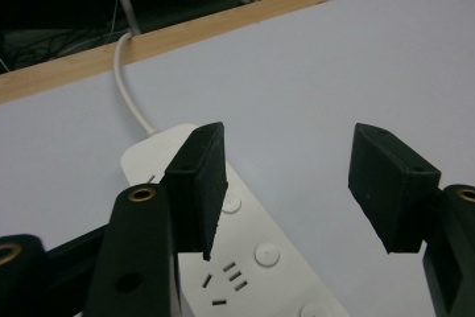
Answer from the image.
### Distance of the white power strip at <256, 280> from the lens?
16 centimetres

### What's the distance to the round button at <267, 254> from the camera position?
17 centimetres

